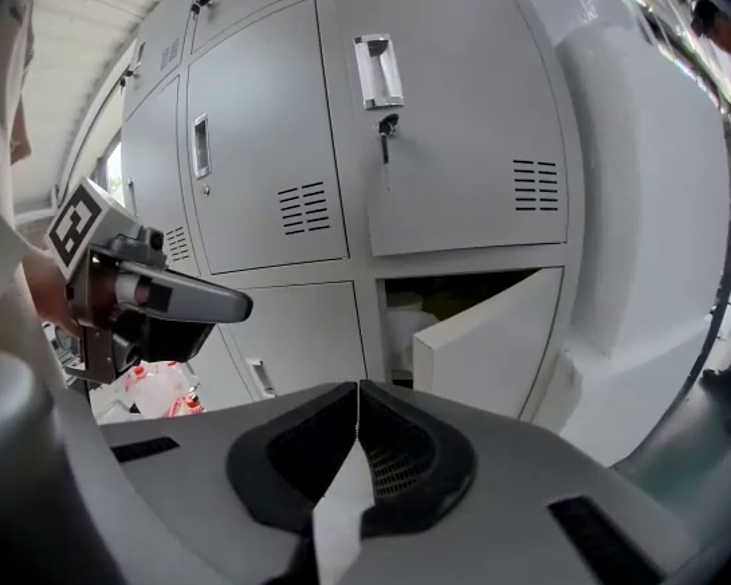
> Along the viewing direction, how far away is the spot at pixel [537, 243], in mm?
206 millimeters
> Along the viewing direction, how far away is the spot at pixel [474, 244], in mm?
213 millimeters
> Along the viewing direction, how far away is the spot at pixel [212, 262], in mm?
298 millimeters
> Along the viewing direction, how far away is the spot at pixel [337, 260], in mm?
260 millimeters
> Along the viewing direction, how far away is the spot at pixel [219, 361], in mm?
395 millimeters
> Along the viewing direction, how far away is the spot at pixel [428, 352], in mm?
121 millimeters
